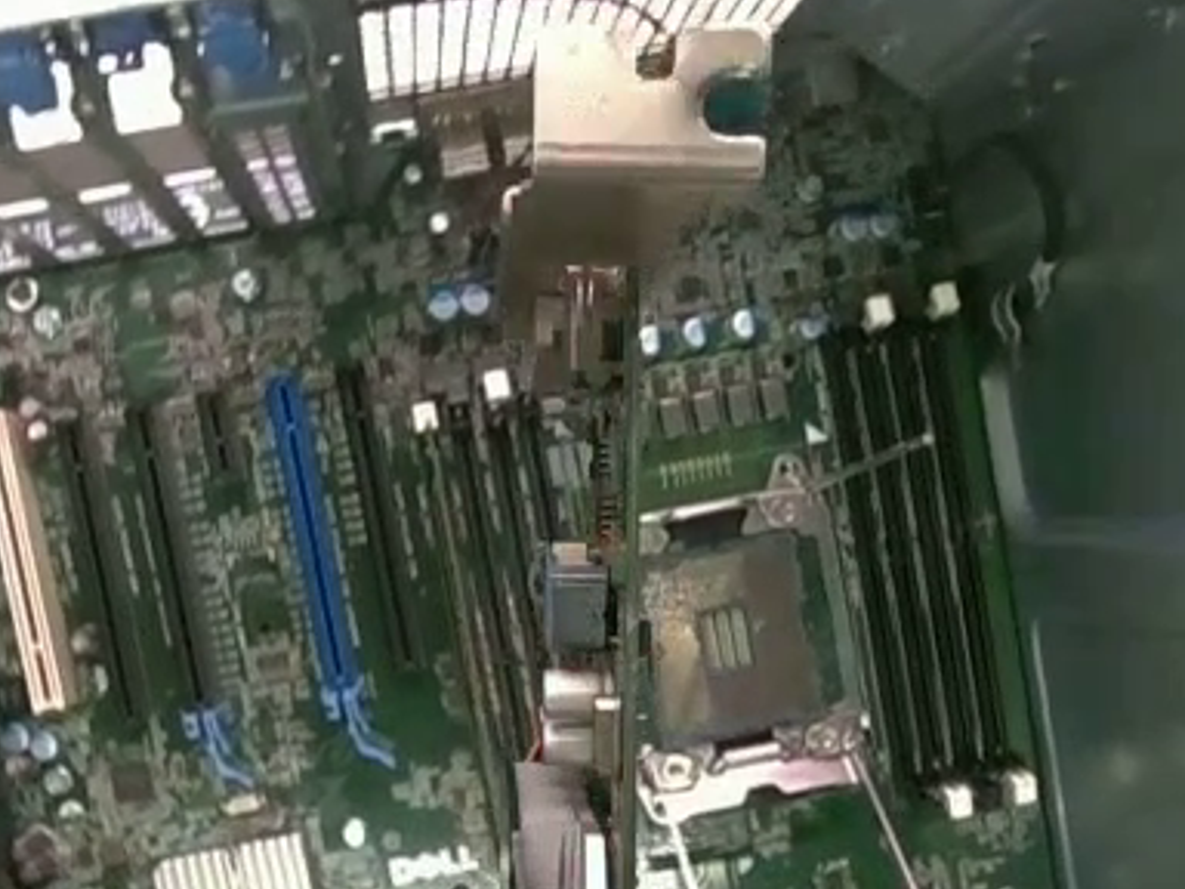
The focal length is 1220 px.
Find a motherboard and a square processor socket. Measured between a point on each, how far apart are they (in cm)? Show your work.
Motherboard: pixel (254, 501), depth ≈ 35.8 cm
Square processor socket: pixel (735, 668), depth ≈ 36.9 cm
Gap across the image ≈ 15.2 cm
Depth gap = 36.9 − 35.8 = 1.1 cm
Total distance = √(gap across the image² + depth gap²) = √(15.2² + 1.1²) = 15.2 cm
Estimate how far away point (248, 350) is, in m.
0.36
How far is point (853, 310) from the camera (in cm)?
36.4
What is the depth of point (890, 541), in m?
0.37
